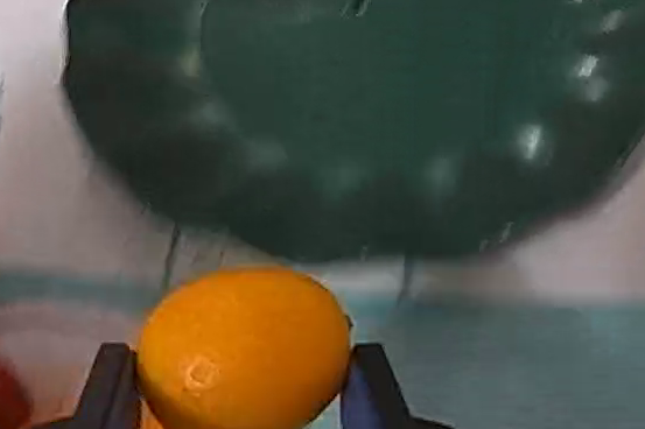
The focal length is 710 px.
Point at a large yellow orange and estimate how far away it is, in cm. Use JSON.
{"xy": [246, 351], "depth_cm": 11.0}
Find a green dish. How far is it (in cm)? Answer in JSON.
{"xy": [350, 41], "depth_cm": 27.2}
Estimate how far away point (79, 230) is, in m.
0.264
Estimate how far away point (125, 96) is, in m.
0.270
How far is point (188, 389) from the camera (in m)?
0.110
